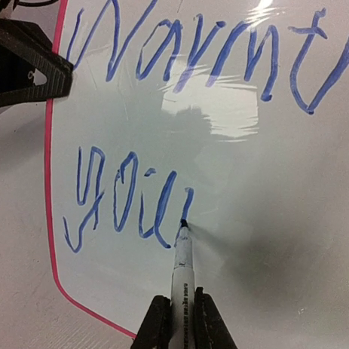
The distance between the lens and the white marker seen at 182,265 is 11 centimeters.
The distance between the lens and pixel 181,39 is 11 centimeters.
Relative to the camera, pixel 135,111 sits at a depth of 13 centimeters.
